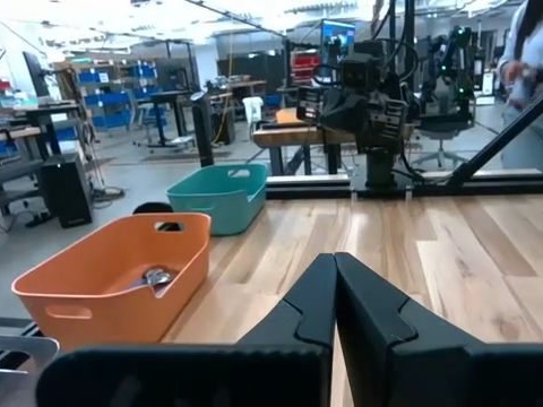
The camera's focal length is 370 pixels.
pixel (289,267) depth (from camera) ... 50.5 cm
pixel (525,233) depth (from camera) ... 50.8 cm
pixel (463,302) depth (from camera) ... 38.0 cm
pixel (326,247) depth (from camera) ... 54.8 cm
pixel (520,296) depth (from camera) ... 37.6 cm
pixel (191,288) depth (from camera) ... 45.3 cm
